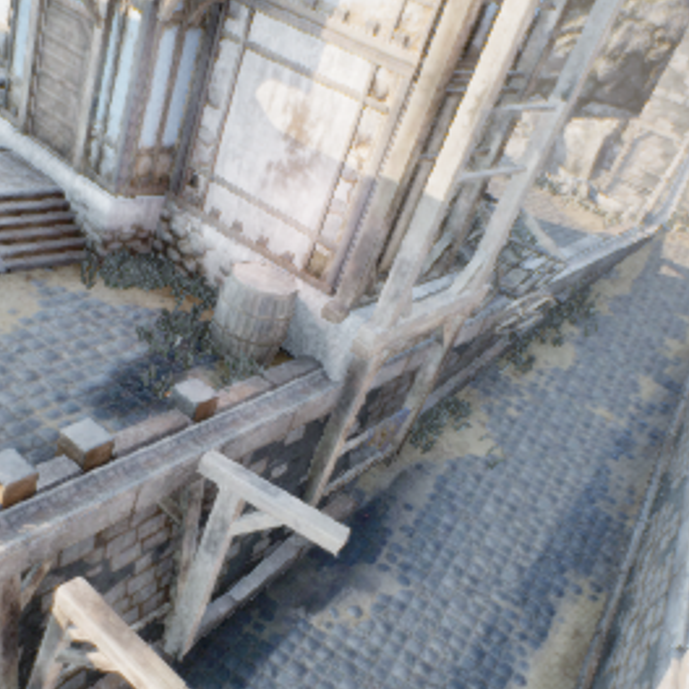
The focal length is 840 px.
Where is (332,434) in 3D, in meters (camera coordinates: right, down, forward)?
(-0.23, 1.34, 11.94)

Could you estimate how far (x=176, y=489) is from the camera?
9026mm

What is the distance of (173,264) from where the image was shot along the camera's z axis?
12789 millimetres

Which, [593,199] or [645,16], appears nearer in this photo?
[593,199]

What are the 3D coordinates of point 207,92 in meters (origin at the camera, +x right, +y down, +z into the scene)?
(-2.00, -3.42, 12.05)

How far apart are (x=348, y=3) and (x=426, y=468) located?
7801mm

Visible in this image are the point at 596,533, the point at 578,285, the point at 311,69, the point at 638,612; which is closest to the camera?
the point at 311,69

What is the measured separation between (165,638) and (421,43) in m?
7.85

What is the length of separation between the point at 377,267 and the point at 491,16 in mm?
3343

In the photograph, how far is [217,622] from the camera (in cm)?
1115

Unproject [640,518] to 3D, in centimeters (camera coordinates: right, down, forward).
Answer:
(503, 313, 1521)

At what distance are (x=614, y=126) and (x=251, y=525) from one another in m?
39.2

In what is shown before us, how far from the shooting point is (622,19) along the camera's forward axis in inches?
1661

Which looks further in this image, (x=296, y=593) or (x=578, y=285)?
(x=578, y=285)

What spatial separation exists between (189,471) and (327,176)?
4.46 m

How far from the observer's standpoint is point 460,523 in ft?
46.9

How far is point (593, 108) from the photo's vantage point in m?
44.4

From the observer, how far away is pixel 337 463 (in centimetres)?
1313

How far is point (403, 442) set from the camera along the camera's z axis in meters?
14.8

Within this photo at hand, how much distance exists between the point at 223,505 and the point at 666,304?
16268 mm

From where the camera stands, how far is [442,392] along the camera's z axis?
16550 mm

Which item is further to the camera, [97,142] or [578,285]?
[578,285]

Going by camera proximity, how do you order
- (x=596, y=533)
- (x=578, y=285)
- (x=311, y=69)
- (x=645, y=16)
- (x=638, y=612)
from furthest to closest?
(x=645, y=16)
(x=578, y=285)
(x=596, y=533)
(x=638, y=612)
(x=311, y=69)
